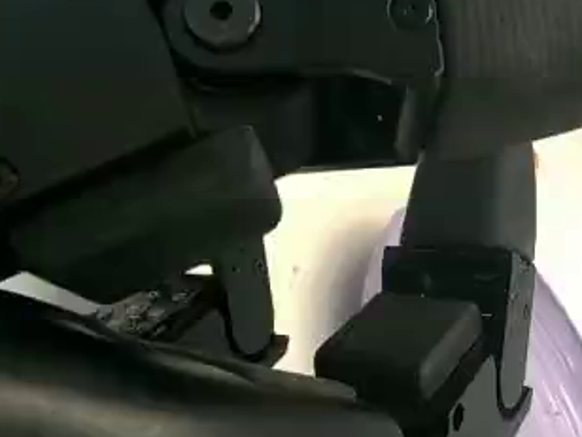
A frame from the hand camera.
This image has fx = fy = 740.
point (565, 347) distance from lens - 351 mm
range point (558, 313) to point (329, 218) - 146 mm
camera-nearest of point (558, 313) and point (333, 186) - point (333, 186)
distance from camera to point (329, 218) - 283 mm
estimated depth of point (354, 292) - 269 mm
